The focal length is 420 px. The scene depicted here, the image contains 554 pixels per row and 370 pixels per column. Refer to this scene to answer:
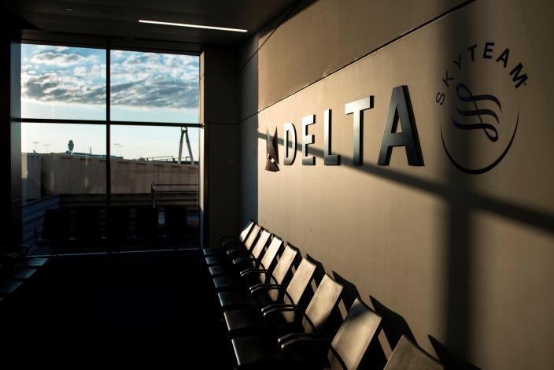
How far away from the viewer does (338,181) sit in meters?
3.53

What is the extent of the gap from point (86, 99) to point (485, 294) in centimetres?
726

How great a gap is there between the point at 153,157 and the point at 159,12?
2854 mm

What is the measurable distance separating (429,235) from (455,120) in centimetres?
66

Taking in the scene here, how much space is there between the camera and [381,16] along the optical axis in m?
2.86

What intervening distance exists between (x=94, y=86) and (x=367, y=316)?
669cm

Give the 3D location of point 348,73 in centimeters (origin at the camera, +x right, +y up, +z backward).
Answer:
(56, 88, -332)

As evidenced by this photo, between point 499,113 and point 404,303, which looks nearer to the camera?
point 499,113

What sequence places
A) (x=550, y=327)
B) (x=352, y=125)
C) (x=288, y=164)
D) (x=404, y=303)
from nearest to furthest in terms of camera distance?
(x=550, y=327), (x=404, y=303), (x=352, y=125), (x=288, y=164)

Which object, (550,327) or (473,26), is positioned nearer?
(550,327)

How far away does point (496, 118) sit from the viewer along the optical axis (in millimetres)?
1900

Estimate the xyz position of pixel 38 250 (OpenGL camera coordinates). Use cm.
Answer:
(-432, -119, -758)

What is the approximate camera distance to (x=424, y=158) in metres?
2.42

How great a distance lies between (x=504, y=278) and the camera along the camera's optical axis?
185 centimetres

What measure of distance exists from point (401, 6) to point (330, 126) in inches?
48.7

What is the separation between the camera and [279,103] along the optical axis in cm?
514

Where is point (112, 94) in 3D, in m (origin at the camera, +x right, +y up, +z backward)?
(-2.93, 1.62, -7.48)

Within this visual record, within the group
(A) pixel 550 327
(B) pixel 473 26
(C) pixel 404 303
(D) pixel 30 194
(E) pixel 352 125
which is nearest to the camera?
(A) pixel 550 327

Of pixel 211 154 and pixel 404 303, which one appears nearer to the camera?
pixel 404 303

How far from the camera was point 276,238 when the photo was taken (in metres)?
4.80

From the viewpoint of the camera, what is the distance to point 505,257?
1852 millimetres

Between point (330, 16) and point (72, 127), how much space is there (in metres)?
5.55

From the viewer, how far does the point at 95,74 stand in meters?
7.41
